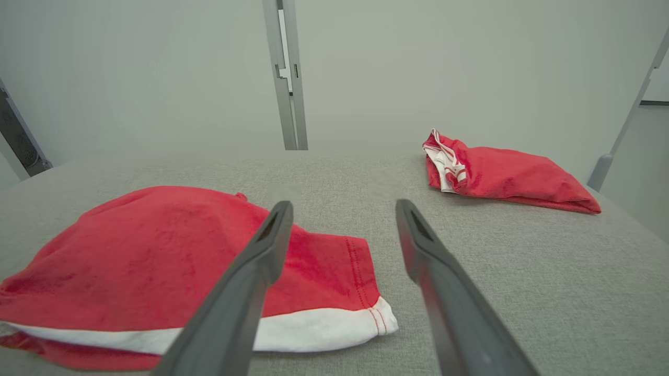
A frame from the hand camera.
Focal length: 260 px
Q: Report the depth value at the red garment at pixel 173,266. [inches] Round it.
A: 8 in.
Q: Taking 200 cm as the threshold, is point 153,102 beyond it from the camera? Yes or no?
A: No.
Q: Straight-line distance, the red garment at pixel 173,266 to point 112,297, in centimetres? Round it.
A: 4 cm.
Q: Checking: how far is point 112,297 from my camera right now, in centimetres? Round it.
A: 18 cm.
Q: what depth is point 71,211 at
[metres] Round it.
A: 0.35 m.
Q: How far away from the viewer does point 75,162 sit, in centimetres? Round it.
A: 53 cm.
